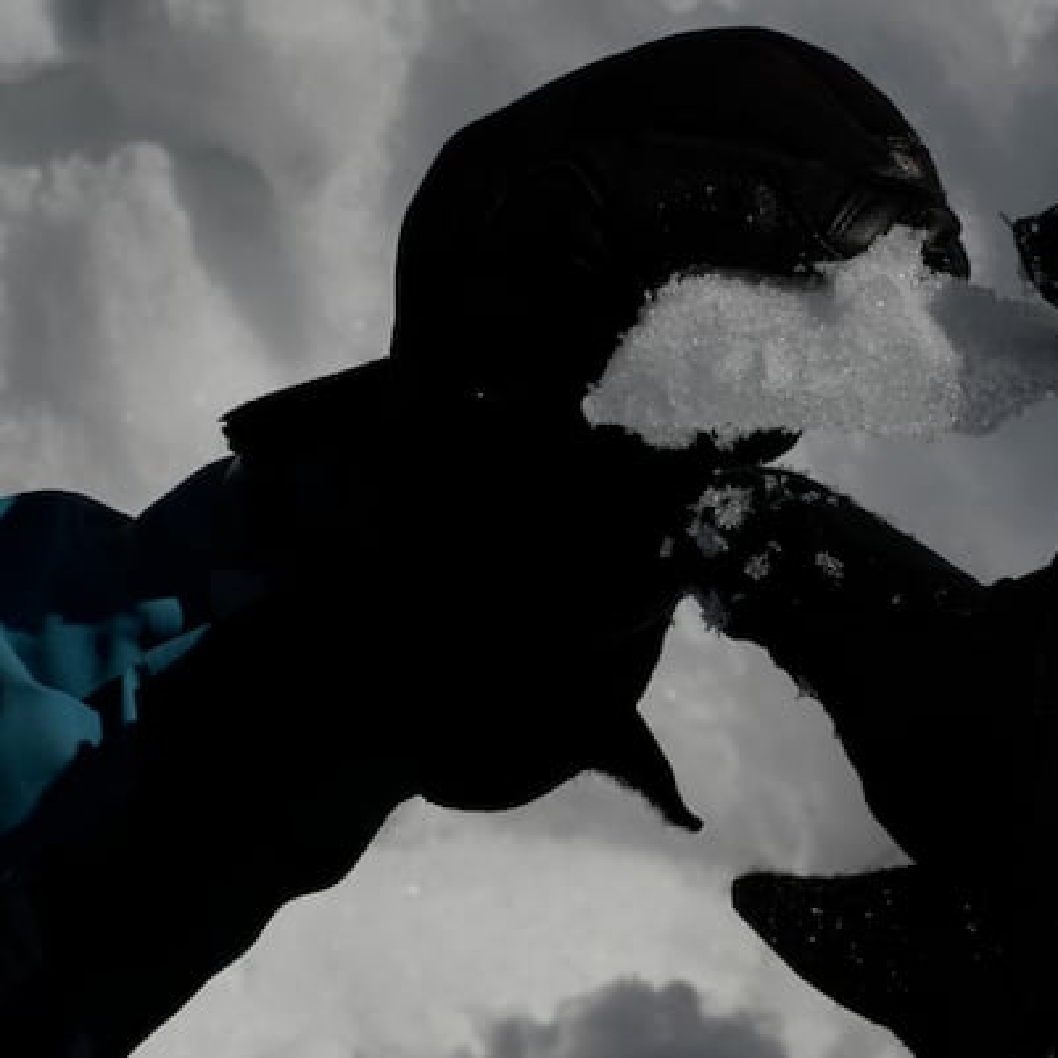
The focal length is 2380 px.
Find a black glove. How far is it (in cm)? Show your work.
Position in the image: (647, 204)
Endpoints: (399, 294), (895, 109)
Apparent size = sqrt((895 - 399)^2 + (294 - 109)^2) = 529 px
True size ≈ 10.7 cm
Distance from the camera = focal length * true size / apparent size = 2380 * 10.7 / 529 = 48.1 cm
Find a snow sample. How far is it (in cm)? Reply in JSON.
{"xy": [837, 352], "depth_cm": 45.0}
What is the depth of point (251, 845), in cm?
54.7
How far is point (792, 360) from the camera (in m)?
0.45
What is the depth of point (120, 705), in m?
0.52
